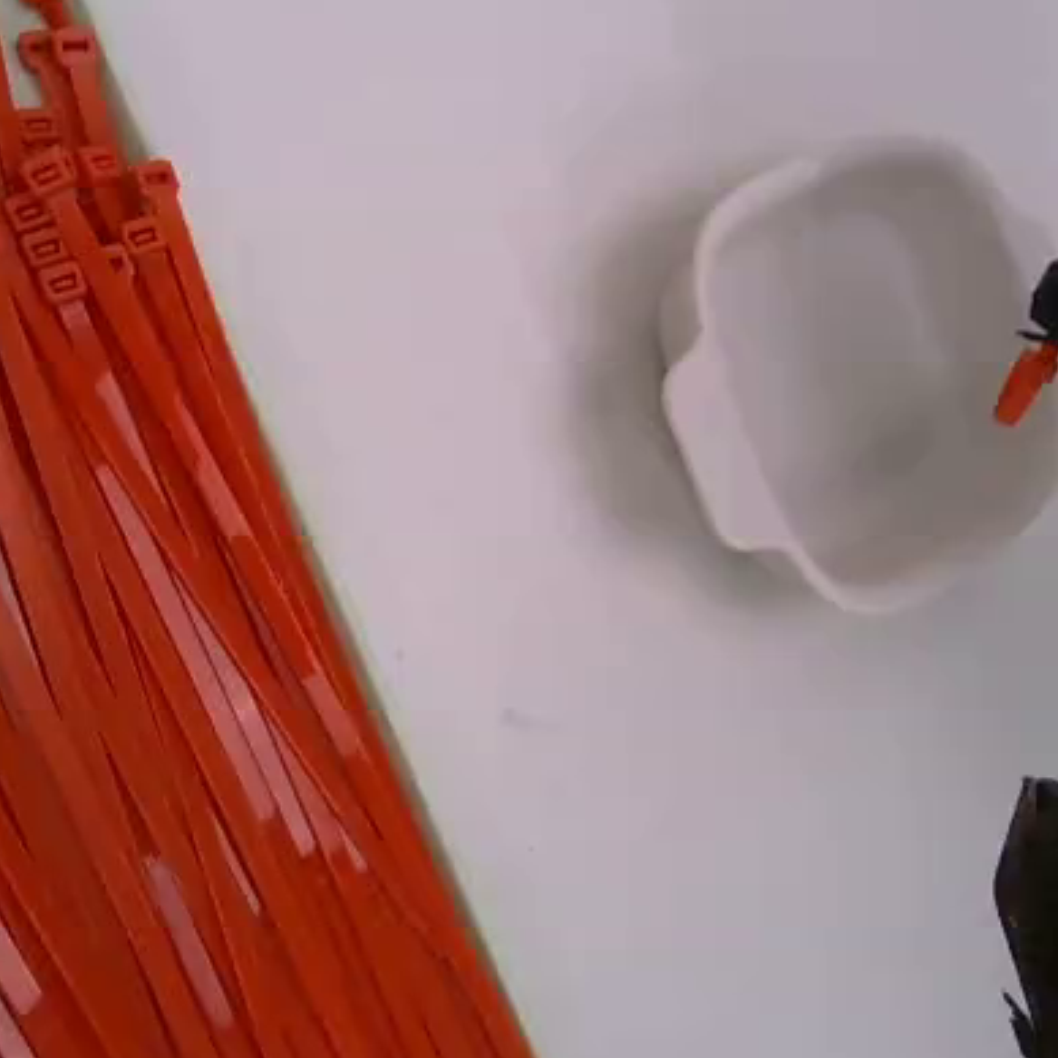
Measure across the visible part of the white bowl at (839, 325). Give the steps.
Physical size ≈ 15.3 cm
Edges: (829, 153), (900, 608)
Size in pixels = √((900 − 829)² + (608 − 153)²) = 461 px
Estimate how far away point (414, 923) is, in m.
0.252
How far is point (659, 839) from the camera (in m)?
0.314
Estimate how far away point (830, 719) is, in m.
0.363
